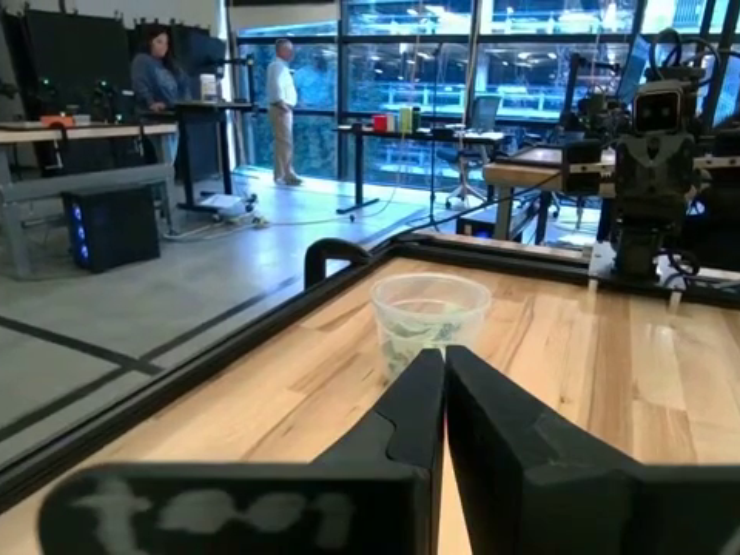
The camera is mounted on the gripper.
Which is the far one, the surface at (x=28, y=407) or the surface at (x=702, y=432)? the surface at (x=28, y=407)
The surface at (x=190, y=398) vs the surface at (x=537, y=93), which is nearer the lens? the surface at (x=190, y=398)
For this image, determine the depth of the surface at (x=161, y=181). 3.63m
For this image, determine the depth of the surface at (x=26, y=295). 2.80m
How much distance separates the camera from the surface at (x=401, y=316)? 0.39m
